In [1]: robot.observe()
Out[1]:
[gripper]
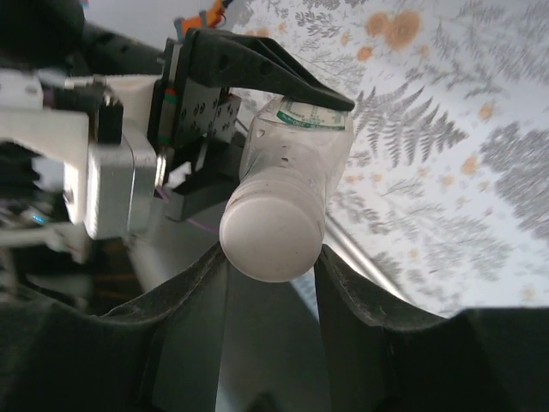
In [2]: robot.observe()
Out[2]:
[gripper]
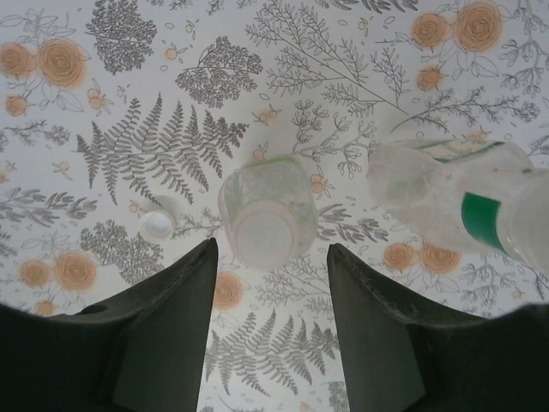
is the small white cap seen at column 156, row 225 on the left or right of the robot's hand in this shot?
left

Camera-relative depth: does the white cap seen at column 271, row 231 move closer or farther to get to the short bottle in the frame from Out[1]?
farther

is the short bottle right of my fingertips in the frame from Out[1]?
Yes

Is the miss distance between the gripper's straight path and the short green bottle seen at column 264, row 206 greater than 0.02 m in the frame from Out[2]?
No

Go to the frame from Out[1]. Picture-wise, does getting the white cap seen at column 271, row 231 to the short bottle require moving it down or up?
up

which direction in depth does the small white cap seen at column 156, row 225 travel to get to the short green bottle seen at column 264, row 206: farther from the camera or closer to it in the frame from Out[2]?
closer

